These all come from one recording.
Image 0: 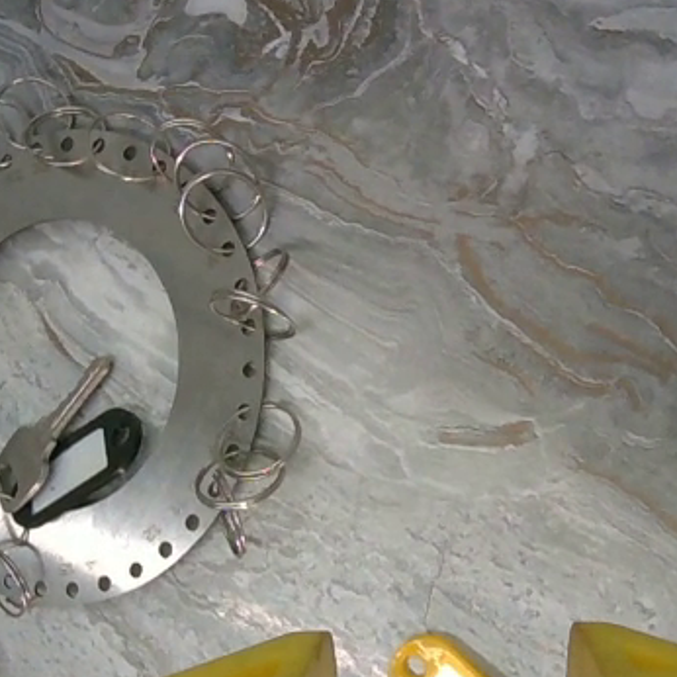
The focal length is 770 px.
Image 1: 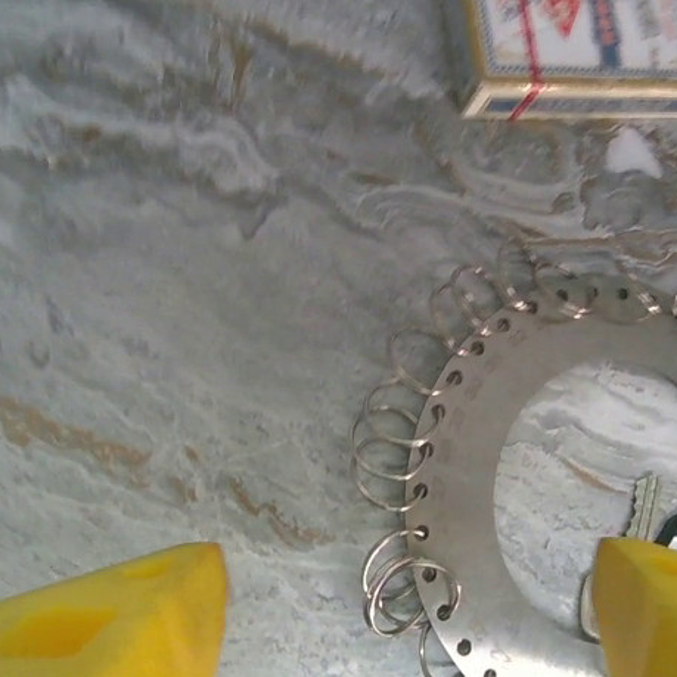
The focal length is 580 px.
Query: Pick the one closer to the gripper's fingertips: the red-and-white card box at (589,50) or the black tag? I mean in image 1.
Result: black tag
